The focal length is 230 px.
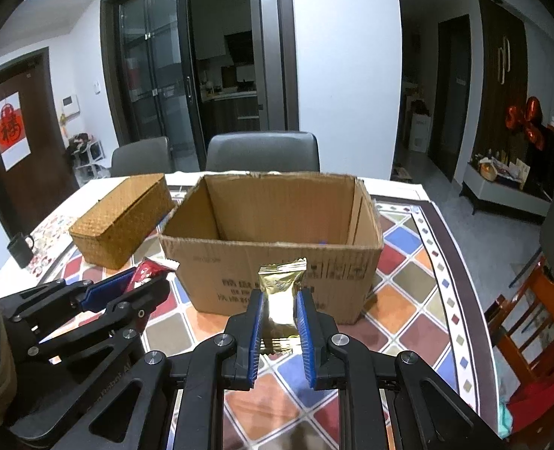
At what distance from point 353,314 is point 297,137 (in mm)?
560

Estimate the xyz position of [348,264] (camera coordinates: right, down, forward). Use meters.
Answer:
(0.066, 0.036, 0.204)

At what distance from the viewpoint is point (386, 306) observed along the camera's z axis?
0.301 meters

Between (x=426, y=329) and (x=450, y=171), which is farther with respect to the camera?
(x=450, y=171)

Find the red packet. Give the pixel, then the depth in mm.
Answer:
(147, 269), 141 mm

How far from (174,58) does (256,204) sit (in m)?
1.616

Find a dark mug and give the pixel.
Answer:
[19,247]

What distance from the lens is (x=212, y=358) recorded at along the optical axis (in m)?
0.064

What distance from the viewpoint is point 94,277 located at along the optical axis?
1.224ft

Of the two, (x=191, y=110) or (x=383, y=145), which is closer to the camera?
(x=383, y=145)

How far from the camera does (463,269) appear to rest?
32.6 centimetres

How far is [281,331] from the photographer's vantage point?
11.0 centimetres

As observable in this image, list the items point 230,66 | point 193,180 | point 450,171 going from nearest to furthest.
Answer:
point 193,180 → point 450,171 → point 230,66

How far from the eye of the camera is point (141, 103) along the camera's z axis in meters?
1.473

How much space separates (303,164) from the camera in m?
0.683

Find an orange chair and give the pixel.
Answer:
[532,324]

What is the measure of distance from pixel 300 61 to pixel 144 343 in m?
1.366

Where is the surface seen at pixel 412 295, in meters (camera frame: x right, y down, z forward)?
(0.213, 0.109, 0.308)

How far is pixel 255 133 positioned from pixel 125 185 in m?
0.428

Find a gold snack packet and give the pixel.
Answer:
[281, 294]

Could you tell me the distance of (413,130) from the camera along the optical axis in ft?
8.923
